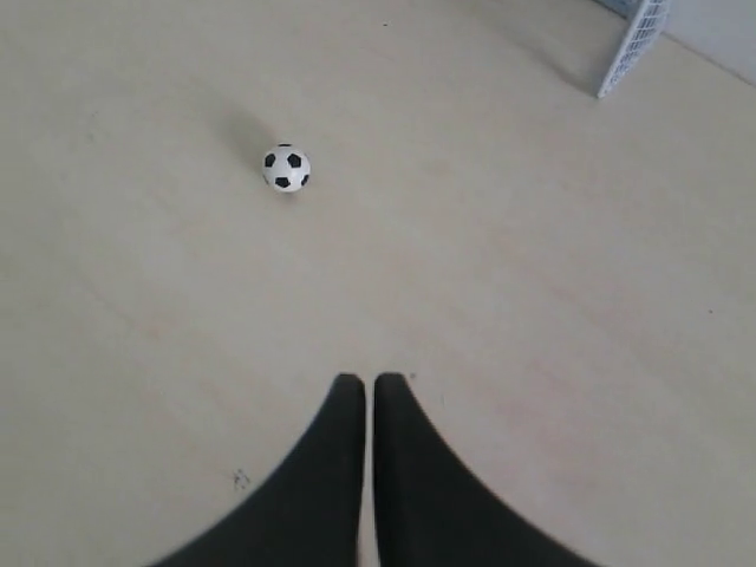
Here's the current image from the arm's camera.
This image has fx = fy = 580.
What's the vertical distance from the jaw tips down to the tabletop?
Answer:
26.1 centimetres.
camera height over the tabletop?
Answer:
38.4 centimetres.
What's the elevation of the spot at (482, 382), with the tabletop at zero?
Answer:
0.0 centimetres.
